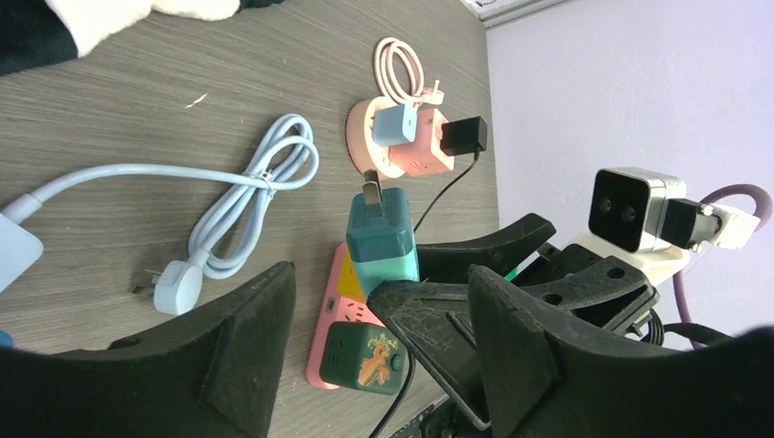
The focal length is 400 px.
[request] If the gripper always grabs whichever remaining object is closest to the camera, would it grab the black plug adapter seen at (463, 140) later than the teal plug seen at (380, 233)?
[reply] yes
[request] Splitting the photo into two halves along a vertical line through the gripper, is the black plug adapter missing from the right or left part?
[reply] left
